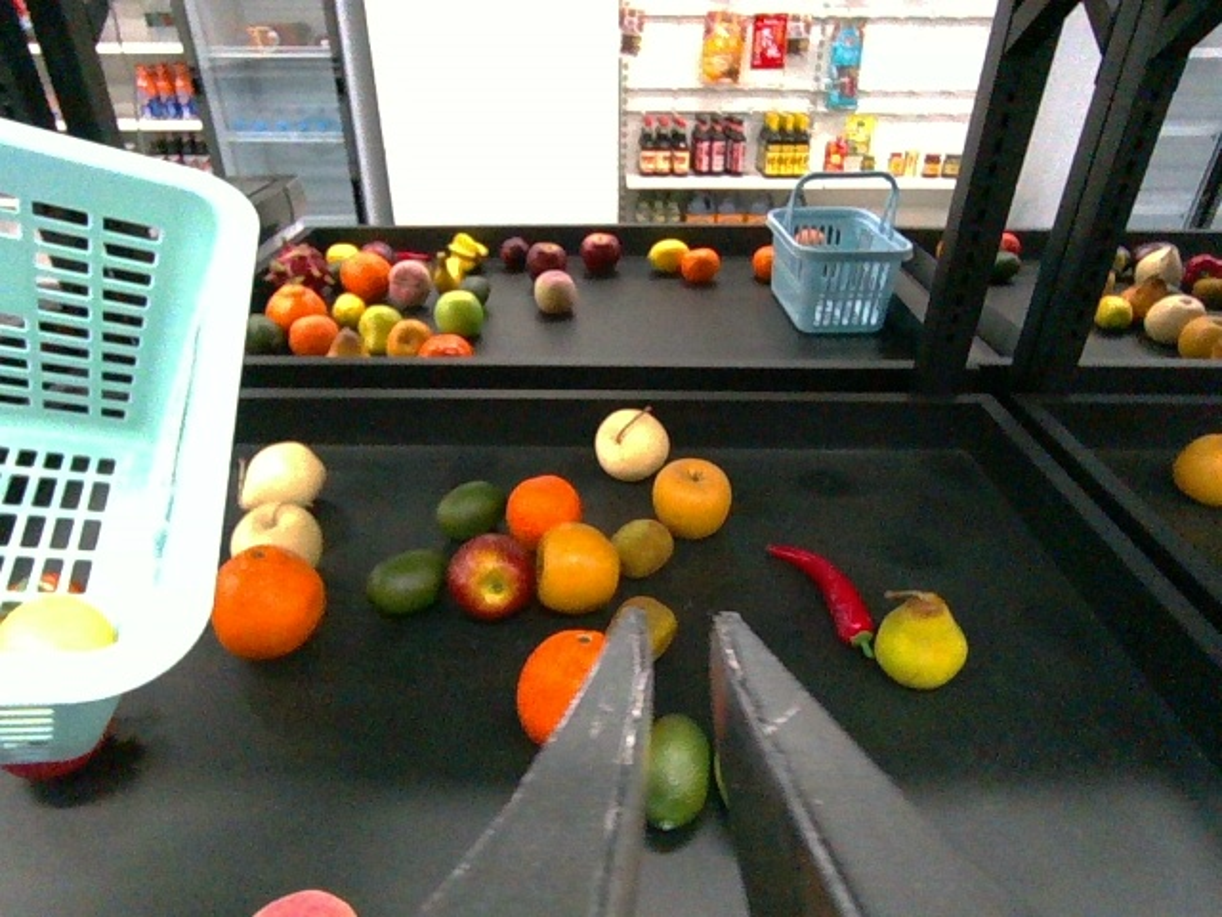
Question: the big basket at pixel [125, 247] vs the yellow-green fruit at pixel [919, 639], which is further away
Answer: yellow-green fruit

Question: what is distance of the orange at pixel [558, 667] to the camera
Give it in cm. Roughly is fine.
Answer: 58

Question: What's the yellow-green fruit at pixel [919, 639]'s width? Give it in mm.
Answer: 74

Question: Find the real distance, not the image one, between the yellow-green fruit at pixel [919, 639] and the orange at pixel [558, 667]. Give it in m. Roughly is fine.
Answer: 0.31

